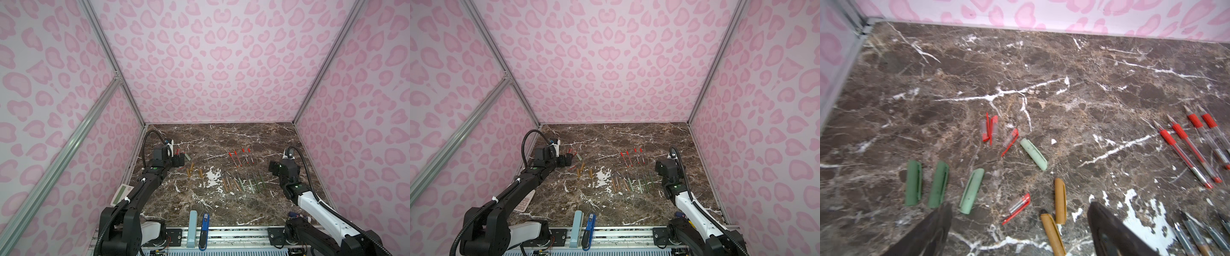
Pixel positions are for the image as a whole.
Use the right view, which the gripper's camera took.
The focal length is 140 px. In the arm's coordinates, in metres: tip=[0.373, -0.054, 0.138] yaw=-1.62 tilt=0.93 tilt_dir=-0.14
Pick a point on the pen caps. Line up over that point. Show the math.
Pen caps: pixel (1033, 154)
Spot straight below the gripper: (1009, 206)
Offset right in the image ≈ 0.037 m
Offset up in the image ≈ 0.070 m
Image right, in the arm's axes = (cos(yaw), sin(yaw)) = (cos(-1.62), sin(-1.62)) = (-0.049, -0.999)
Image up, in the arm's axes = (-sin(yaw), cos(yaw)) = (0.999, -0.049)
Move = offset right × image right + offset up × image up = 0.037 × (-0.049, -0.999) + 0.070 × (0.999, -0.049) = (0.068, -0.040) m
Target = tip + move = (0.373, -0.054) + (0.068, -0.040) = (0.441, -0.094) m
Length of the move = √(0.068² + (-0.040)²) = 0.079 m
Lined up to begin with (within 0.02 m)? 0.079 ≥ 0.02, so no
